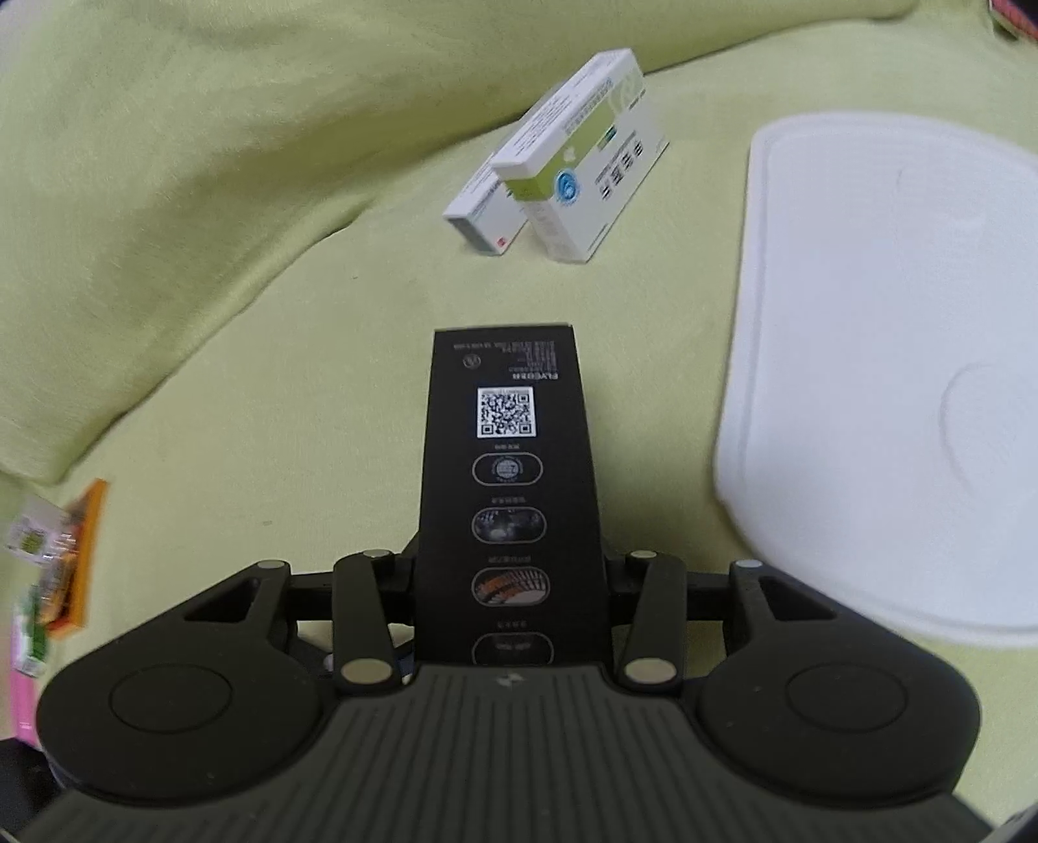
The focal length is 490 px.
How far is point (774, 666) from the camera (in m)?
0.052
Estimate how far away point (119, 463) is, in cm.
40.8
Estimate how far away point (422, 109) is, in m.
0.370
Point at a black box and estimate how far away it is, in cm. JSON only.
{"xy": [510, 574], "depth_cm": 9.1}
